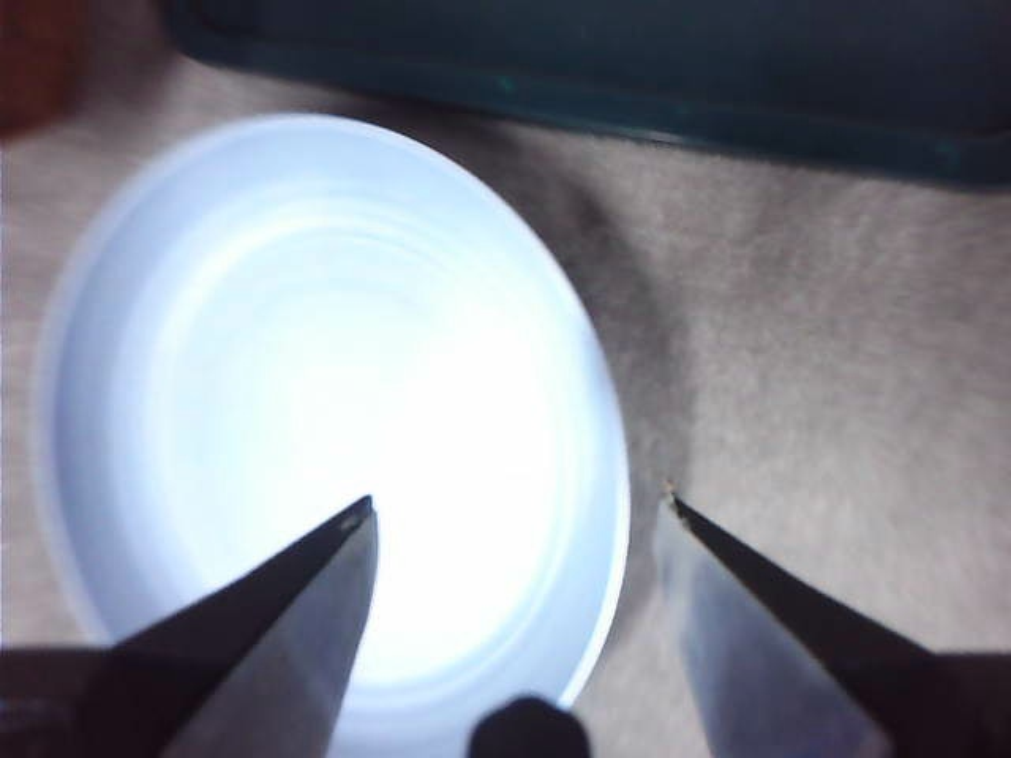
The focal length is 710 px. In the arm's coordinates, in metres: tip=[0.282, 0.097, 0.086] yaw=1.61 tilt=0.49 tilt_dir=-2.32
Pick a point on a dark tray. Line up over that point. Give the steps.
Dark tray: at (882, 86)
Spot straight below the gripper: (612, 482)
Gap right in the image ≈ 0.061 m
Gap up in the image ≈ 0.099 m
Image right, in the arm's axes = (cos(yaw), sin(yaw)) = (cos(1.61), sin(1.61)) = (-0.039, 0.999)
Image up, in the arm's axes = (-sin(yaw), cos(yaw)) = (-0.999, -0.039)
Move = gap right * image right + gap up * image up = 0.061 * (-0.039, 0.999) + 0.099 * (-0.999, -0.039) = (-0.101, 0.057) m
Target = tip + move = (0.282, 0.097) + (-0.101, 0.057) = (0.181, 0.154) m
Distance to move = sqrt((-0.101)^2 + 0.057^2) = 0.116 m
Lined up before the move (within 0.02 m)? 0.116 >= 0.02, so no
